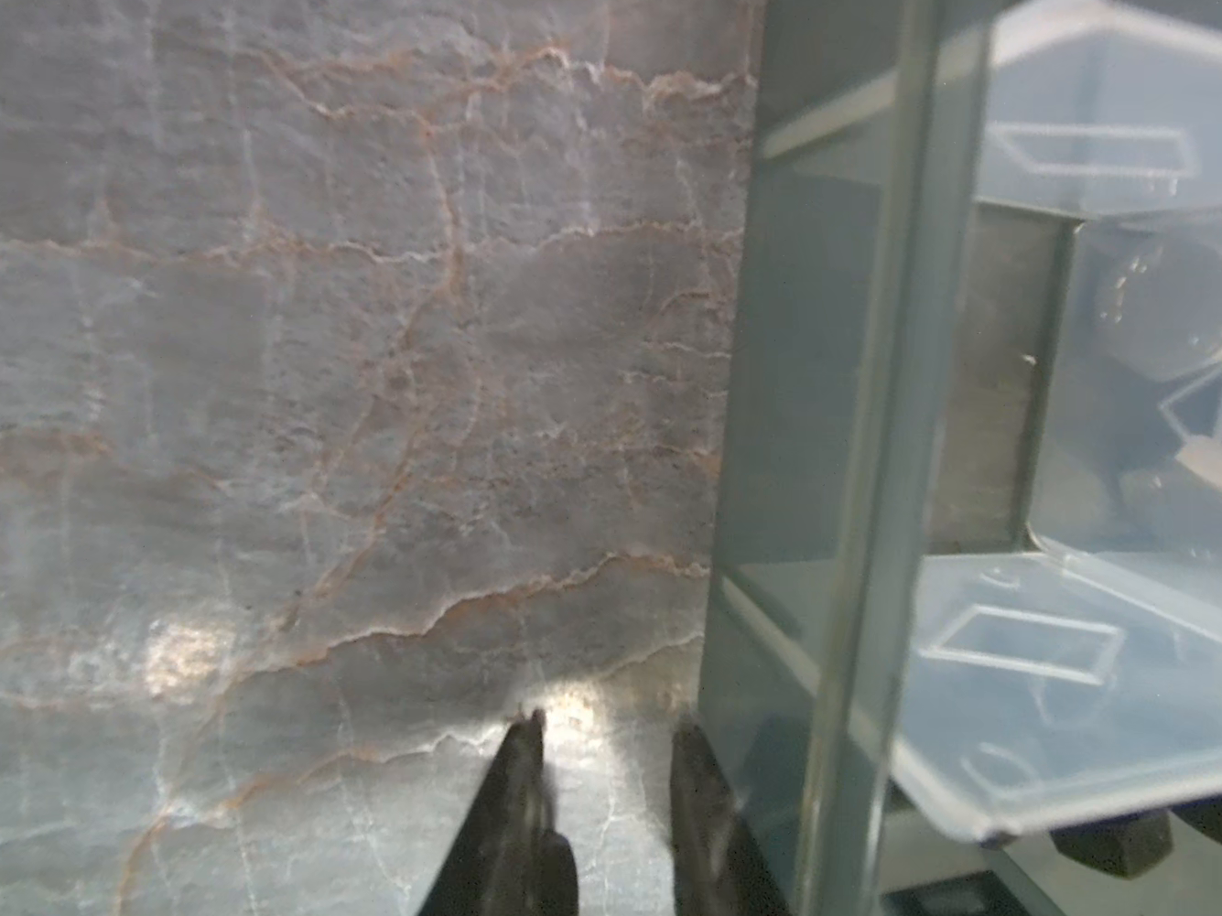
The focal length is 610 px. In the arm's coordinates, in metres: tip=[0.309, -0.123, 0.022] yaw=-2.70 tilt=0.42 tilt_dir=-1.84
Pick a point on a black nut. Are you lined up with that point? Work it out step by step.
Black nut: pixel (1121, 845)
Where the gripper would land: (576, 692)
Offset right in the picture ≈ 0.100 m
Offset up in the picture ≈ -0.030 m
Picture right, in the arm's axes = (cos(yaw), sin(yaw)) = (cos(-2.70), sin(-2.70)) = (-0.904, -0.427)
Picture up, in the arm's axes = (-sin(yaw), cos(yaw)) = (0.427, -0.904)
Move = offset right × picture right + offset up × picture up = 0.100 × (-0.904, -0.427) + (-0.030) × (0.427, -0.904) = (-0.103, -0.016) m
Goal = tip + move = (0.309, -0.123) + (-0.103, -0.016) = (0.206, -0.139) m
Distance to move = √((-0.103)² + (-0.016)²) = 0.104 m
Lined up (within 0.02 m)? 0.104 ≥ 0.02, so no
